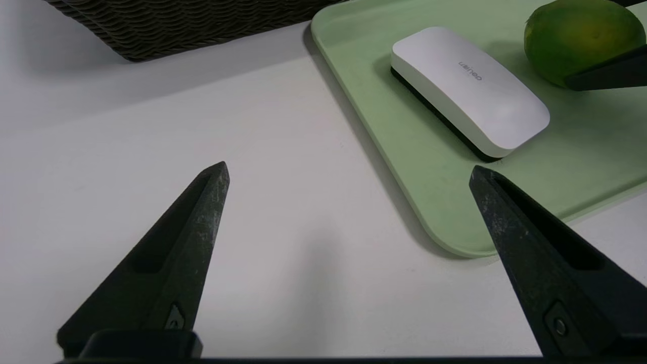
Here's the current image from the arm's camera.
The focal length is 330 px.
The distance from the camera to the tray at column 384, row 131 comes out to 0.26 m.
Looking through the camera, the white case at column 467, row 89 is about 0.24 m away.
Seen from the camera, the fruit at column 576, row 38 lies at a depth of 0.24 m.
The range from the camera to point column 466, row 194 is 0.23 m.
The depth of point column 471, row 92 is 0.24 m.
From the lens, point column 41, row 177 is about 0.24 m away.
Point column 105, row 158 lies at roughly 0.25 m from the camera.
